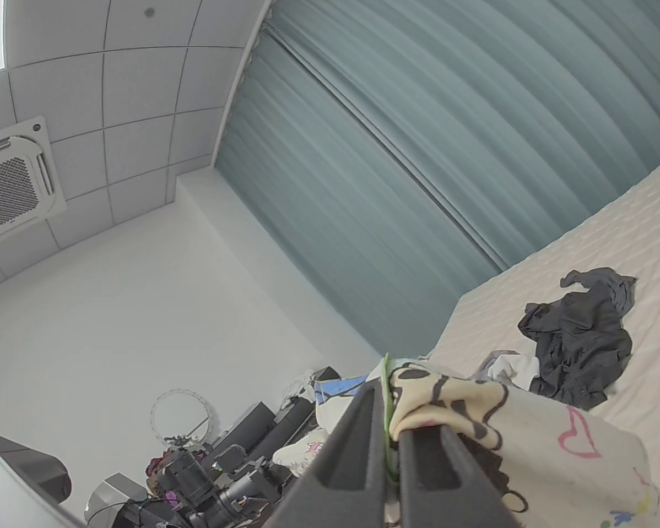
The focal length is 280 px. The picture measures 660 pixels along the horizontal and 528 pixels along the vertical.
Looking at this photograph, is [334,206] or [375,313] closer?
[334,206]

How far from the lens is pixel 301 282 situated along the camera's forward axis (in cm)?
282.1

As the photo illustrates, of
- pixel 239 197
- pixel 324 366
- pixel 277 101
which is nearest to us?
pixel 277 101

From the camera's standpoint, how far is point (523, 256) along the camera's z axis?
1457 millimetres

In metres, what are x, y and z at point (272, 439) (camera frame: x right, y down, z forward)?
(-0.468, 1.316, 2.012)

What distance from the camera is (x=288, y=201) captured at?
2500 millimetres

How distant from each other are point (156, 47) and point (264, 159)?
125.8cm

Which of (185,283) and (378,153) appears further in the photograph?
(185,283)

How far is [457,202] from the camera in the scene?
1.571 meters

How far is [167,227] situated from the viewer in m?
2.828

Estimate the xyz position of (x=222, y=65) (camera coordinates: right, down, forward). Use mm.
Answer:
(-943, -1562, 1964)

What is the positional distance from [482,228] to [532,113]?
732 mm

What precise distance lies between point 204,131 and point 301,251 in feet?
4.889

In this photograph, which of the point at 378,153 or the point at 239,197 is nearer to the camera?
the point at 378,153

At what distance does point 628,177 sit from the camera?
889 mm

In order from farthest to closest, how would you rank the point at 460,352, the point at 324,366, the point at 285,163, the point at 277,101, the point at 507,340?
1. the point at 324,366
2. the point at 285,163
3. the point at 277,101
4. the point at 460,352
5. the point at 507,340

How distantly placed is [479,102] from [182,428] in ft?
9.944

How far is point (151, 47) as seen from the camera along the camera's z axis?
1.432 m

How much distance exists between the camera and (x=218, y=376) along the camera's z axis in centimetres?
237.4

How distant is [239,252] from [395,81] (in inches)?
78.79

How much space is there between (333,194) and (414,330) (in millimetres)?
1296

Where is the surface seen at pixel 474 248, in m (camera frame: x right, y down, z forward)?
(0.898, -0.084, 1.630)

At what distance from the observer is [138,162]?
2214 mm
